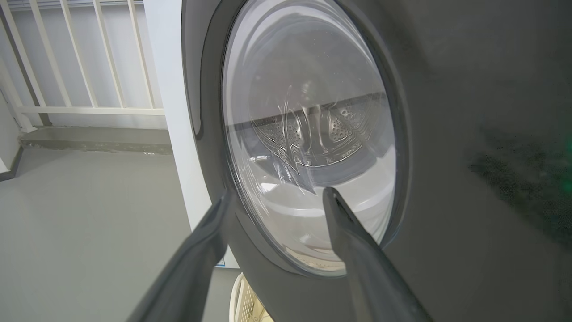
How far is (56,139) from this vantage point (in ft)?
4.020

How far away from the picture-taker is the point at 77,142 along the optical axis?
47.95 inches

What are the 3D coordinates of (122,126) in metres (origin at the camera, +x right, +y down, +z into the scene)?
(-1.031, -0.193, 1.373)

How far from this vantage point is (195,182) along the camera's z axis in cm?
46.6

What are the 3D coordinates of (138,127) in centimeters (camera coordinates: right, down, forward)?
(-92.7, -18.7, 138.1)

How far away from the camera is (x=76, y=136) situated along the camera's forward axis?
1.272 meters

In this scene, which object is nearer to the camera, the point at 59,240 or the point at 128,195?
the point at 59,240

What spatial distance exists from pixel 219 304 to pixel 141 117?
1.252m

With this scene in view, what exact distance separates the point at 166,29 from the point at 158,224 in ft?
2.128

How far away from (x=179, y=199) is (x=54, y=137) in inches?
41.32

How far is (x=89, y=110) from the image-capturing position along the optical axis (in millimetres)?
1201

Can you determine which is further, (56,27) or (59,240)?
(56,27)

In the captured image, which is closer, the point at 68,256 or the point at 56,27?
the point at 68,256

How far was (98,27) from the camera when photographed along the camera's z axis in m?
1.023

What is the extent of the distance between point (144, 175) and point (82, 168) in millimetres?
350

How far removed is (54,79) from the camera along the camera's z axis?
112.1 cm

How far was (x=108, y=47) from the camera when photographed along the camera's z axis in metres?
1.070

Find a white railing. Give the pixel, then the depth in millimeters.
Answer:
(81, 58), 1076 millimeters
